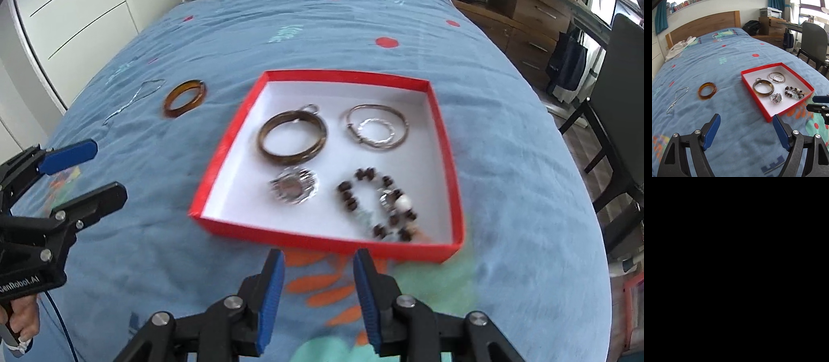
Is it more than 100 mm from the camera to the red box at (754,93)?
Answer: Yes.
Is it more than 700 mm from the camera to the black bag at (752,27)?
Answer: Yes.
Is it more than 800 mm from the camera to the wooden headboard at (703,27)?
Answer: Yes.
